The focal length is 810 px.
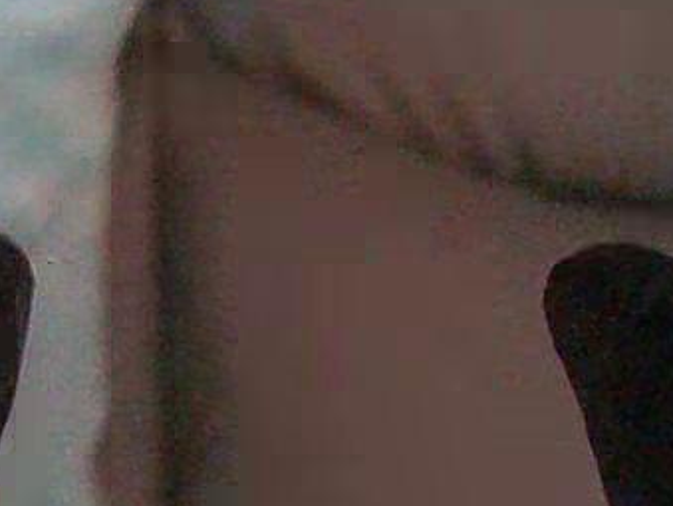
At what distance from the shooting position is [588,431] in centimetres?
9.7

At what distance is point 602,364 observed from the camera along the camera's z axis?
93 mm

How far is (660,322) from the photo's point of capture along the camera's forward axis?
8.4 cm

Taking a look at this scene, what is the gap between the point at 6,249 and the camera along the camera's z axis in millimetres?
89

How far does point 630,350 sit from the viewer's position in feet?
0.289
